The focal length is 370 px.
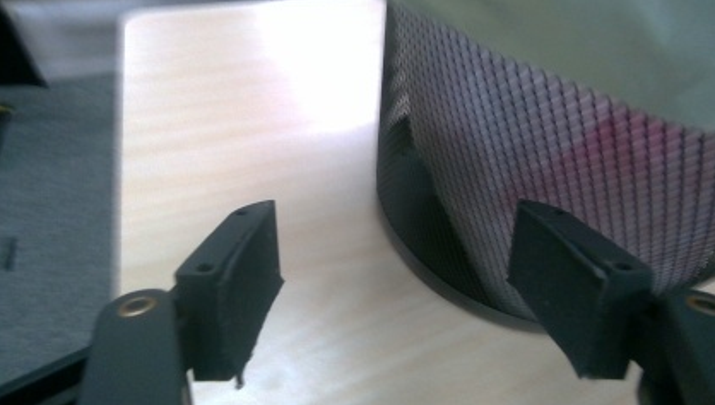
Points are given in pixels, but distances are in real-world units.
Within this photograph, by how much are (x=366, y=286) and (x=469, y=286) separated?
58mm

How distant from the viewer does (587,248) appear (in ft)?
0.236

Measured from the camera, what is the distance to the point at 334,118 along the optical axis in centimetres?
30.2

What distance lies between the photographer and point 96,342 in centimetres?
6.4

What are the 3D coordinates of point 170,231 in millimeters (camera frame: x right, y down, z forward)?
(-114, 18, 226)

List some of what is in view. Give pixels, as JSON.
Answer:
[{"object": "mesh wall", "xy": [551, 142]}]

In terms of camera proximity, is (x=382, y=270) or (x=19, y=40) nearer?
(x=382, y=270)

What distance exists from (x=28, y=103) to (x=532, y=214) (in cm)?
185.4

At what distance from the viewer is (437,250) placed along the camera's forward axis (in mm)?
208

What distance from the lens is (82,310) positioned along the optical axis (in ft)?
3.153

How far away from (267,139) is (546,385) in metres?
0.238

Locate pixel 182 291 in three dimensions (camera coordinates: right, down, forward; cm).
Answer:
(-3.6, 1.9, 7.7)

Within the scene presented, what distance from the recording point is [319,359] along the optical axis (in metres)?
0.190

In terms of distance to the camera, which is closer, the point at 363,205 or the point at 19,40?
the point at 363,205

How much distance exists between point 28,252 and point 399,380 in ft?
4.170

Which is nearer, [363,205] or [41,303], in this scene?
[363,205]

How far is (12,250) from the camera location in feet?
3.398

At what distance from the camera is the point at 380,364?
7.54 inches
